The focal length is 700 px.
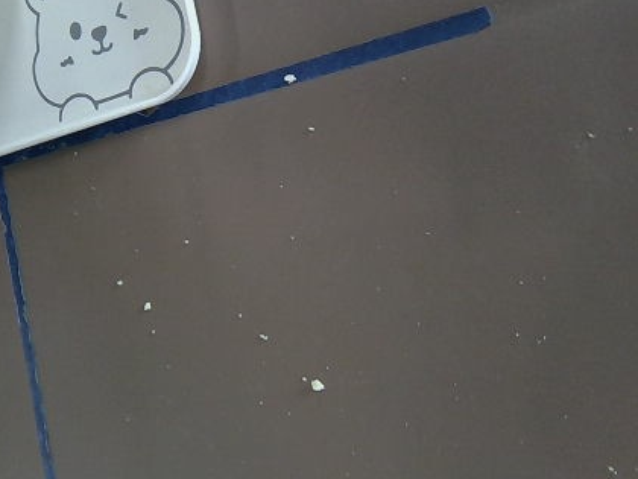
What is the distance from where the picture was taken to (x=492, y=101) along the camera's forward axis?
31.9 centimetres

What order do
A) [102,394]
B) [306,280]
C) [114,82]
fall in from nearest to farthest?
[306,280], [114,82], [102,394]

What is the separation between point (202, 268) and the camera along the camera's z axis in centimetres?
39.1

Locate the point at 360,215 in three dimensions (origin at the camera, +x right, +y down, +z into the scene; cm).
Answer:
(2.0, -1.2, 35.0)

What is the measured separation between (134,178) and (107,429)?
0.520ft

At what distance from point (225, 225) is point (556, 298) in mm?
170

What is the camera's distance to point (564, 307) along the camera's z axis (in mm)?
317

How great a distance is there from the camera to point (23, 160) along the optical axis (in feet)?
1.44

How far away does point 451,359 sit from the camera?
0.34 m

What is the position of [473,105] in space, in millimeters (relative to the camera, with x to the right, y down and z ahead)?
(69, -61, 322)

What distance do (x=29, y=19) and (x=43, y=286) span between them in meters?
0.17

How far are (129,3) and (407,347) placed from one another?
0.24 m

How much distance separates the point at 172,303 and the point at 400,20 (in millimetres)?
199

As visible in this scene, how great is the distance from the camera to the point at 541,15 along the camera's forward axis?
307 millimetres

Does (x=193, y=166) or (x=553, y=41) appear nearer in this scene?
(x=553, y=41)

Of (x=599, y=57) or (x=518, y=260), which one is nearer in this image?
(x=599, y=57)

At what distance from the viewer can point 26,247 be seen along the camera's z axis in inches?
17.52

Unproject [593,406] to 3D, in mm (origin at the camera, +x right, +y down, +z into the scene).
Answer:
(117, 72, 317)

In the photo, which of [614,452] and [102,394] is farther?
[102,394]

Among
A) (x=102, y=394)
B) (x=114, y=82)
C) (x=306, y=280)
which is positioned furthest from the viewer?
(x=102, y=394)

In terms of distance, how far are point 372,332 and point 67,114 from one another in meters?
0.23

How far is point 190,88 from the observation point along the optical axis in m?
0.38

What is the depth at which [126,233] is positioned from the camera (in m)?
0.41
